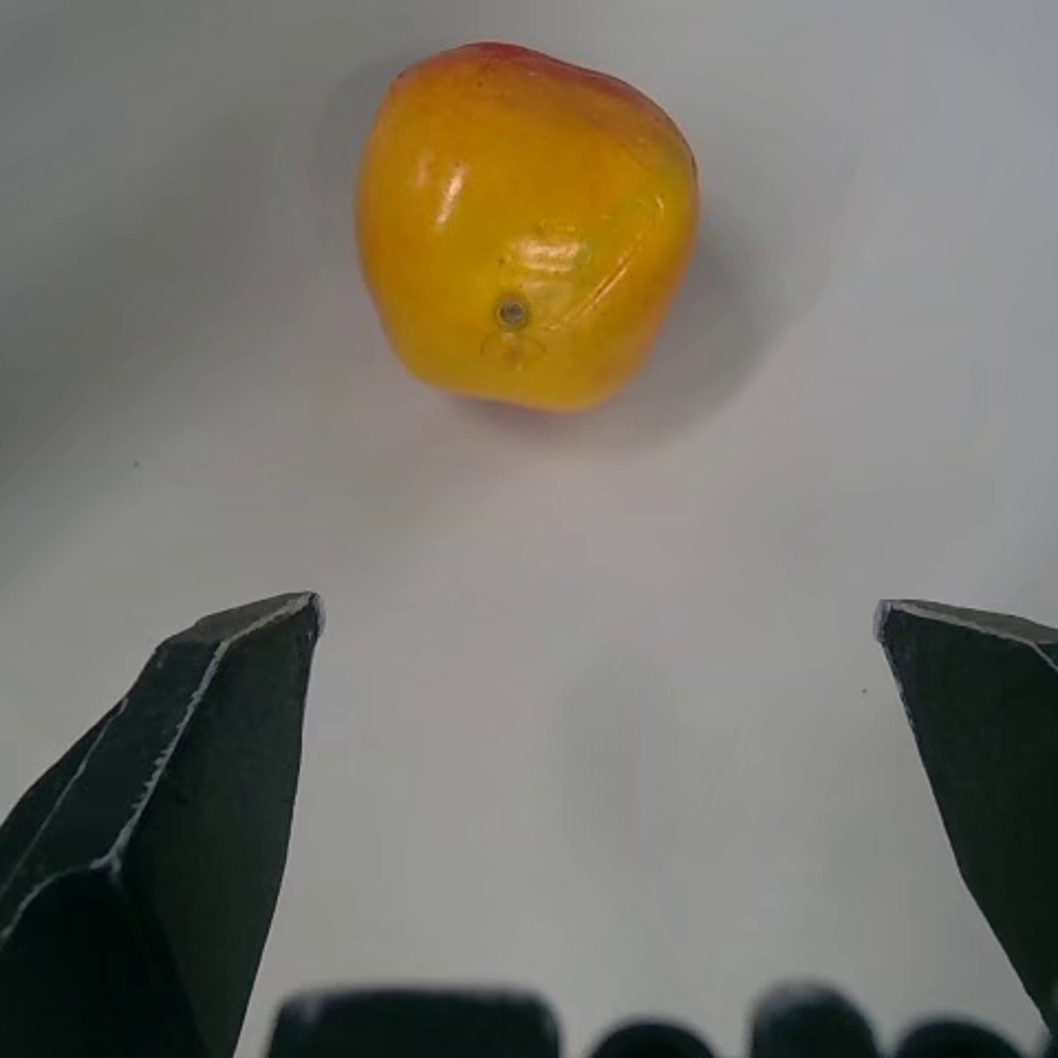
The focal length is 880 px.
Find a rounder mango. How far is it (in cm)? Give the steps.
Location: (523, 223)
Edges: (463, 393), (572, 65)
Size in the image = sqrt((572 - 463)^2 + (393 - 65)^2) = 346 px
Physical size ≈ 6.2 cm
Distance from the camera = focal length * physical size / size in the image = 880 * 6.2 / 346 = 15.8 cm
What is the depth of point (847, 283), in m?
0.225
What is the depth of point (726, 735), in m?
0.190
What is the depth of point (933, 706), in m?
0.090
